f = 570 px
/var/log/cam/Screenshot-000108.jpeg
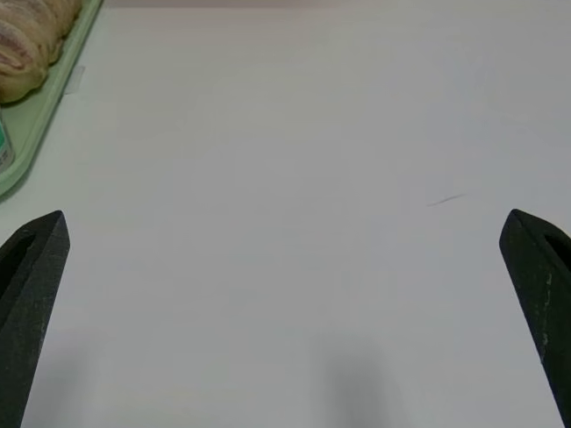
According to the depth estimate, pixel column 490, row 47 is 393mm from the camera.
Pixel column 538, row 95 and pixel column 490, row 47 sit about 60mm from each other.
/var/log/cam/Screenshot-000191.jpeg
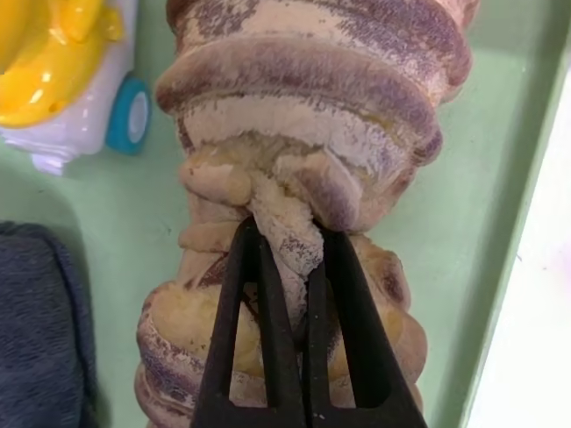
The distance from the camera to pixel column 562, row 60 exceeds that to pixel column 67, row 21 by 46mm.
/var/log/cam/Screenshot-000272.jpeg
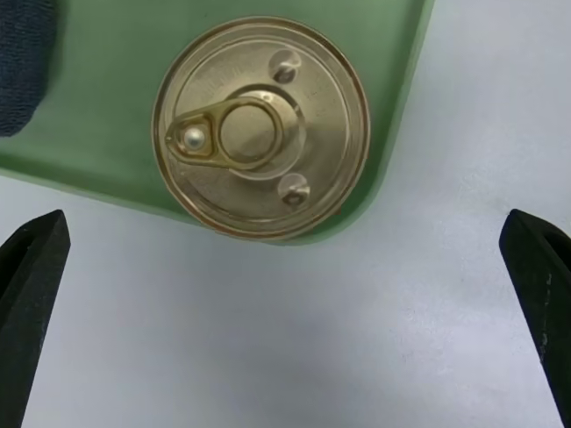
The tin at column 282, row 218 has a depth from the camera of 183mm.
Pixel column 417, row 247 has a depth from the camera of 216mm.
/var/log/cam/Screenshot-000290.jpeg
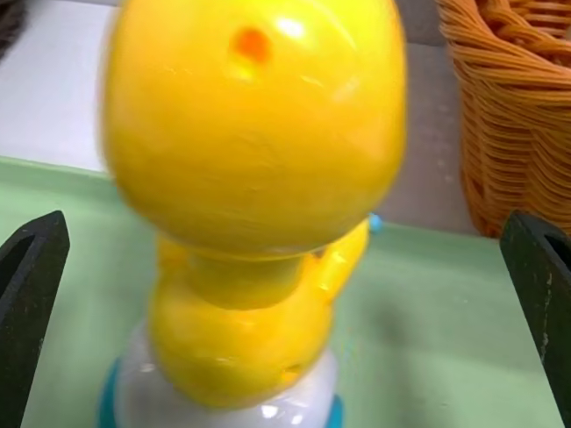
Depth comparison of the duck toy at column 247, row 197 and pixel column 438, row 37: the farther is pixel column 438, row 37.
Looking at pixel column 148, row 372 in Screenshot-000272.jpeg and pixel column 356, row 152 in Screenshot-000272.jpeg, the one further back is pixel column 148, row 372 in Screenshot-000272.jpeg.
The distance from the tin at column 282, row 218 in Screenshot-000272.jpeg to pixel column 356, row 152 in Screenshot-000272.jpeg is 31mm.
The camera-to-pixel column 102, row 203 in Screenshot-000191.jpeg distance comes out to 220mm.
